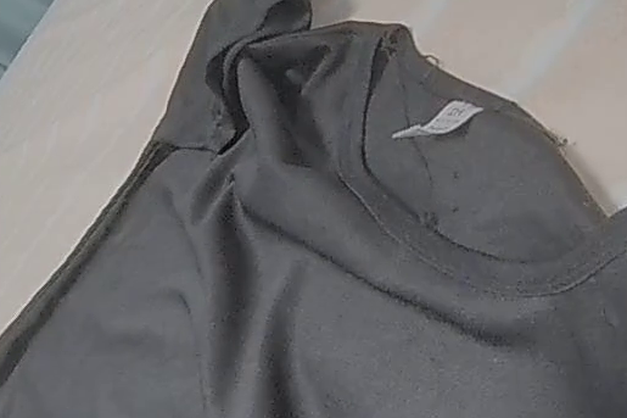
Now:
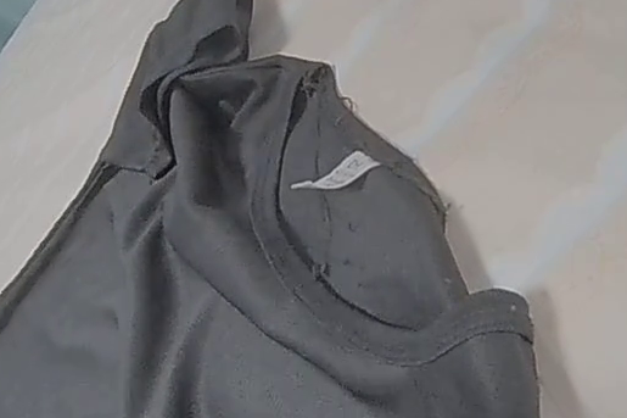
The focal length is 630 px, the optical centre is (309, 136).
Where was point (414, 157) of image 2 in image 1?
[516, 101]
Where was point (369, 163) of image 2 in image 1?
[472, 109]
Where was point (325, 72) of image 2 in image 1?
[403, 33]
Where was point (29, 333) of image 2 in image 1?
[79, 323]
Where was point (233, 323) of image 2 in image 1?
[329, 283]
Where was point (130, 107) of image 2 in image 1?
[190, 82]
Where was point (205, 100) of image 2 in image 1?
[273, 69]
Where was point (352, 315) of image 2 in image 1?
[471, 257]
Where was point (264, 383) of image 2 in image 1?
[372, 340]
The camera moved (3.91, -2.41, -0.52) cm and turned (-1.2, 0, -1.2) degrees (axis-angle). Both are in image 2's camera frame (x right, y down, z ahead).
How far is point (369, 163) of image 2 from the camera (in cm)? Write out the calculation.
In image 1: (472, 109)
Lens distortion: small
With the camera's turn undone = (472, 109) rotated by (1.2, 0, 1.2) degrees = (473, 99)
Disparity in x = 473 − 369 = 104 px
Pixels from centre = 473 − 309 = 164 px
Depth = (focal length × move right − pixels from centre × move ahead) ÷ disparity = (630 × 3.91 − 164 × (-0.52)) ÷ 104 = (2463.3 − (-85.28)) ÷ 104 = 2548.58 ÷ 104 = 24.5 cm
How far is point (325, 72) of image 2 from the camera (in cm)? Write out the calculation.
In image 1: (403, 33)
Lens distortion: small
With the camera's turn undone = (403, 33) rotated by (1.2, 0, 1.2) degrees = (406, 21)
Disparity in x = 406 − 325 = 81 px
Pixels from centre = 406 − 309 = 97 px
Depth = (focal length × move right − pixels from centre × move ahead) ÷ disparity = (630 × 3.91 − 97 × (-0.52)) ÷ 81 = (2463.3 − (-50.44)) ÷ 81 = 2513.74 ÷ 81 = 31.0 cm
